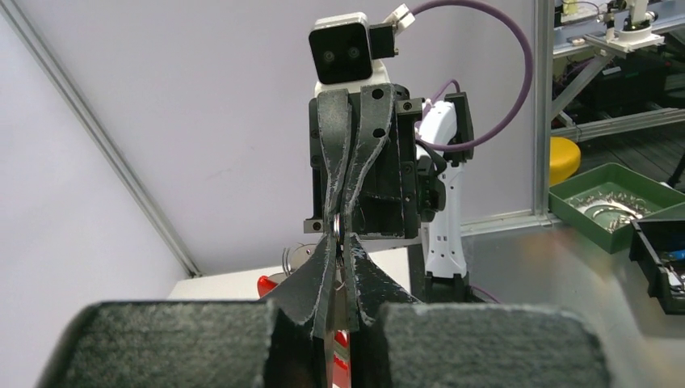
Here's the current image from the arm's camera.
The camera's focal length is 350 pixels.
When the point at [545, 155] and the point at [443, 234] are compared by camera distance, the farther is the point at [545, 155].
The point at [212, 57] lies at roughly 28.9in from the camera.
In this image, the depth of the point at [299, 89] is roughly 29.6in.
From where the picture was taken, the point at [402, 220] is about 8.5in away.
